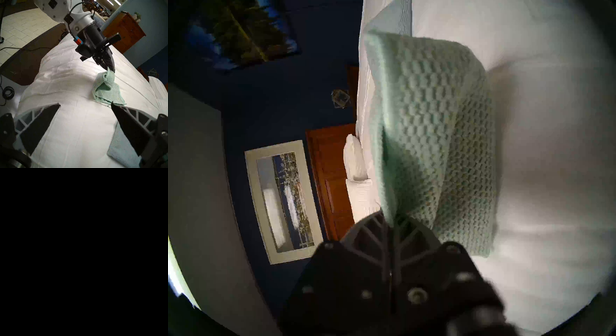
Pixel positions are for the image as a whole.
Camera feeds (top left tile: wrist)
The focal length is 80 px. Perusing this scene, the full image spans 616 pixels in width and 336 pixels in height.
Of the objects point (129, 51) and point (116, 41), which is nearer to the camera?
point (116, 41)

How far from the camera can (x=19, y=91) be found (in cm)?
72.8

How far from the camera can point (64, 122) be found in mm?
208

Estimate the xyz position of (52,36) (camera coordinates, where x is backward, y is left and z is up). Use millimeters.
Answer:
(-1680, 683, 1039)

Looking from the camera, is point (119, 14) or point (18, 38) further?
point (119, 14)

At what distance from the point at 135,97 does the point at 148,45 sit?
2.434 meters

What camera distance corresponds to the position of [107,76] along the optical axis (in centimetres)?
25.8

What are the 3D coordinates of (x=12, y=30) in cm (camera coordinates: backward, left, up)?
(-105.7, 118.6, 87.5)

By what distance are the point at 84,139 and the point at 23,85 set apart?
0.956m

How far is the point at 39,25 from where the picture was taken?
5.150 ft

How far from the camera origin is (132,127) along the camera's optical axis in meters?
0.069

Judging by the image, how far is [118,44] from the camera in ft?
5.519

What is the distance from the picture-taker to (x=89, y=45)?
192mm

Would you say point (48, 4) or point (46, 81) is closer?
point (48, 4)

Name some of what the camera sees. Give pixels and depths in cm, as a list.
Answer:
- light blue plush hand towel [117, 146]: 20.6 cm

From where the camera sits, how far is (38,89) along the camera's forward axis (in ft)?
1.223

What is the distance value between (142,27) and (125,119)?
8.500ft

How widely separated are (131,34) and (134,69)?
952 millimetres
